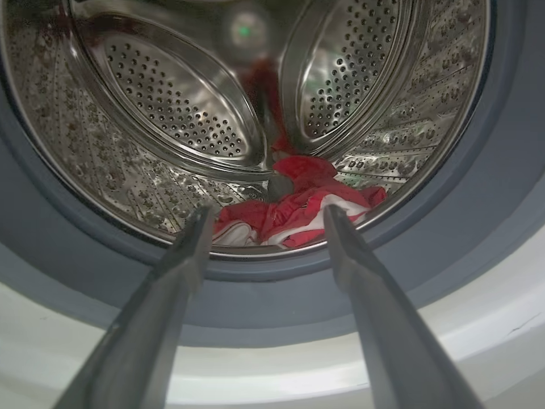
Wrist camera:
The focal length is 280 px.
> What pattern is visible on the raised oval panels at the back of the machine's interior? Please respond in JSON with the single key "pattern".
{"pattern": "small round holes"}
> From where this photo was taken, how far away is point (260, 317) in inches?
Approx. 9.0 inches.
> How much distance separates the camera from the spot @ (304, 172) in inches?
Approx. 19.7 inches.
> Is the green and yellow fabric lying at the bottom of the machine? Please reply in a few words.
The fabric is red and white.
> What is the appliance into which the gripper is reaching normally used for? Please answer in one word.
Laundry
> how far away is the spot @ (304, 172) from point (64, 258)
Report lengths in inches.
Approx. 15.1 inches.
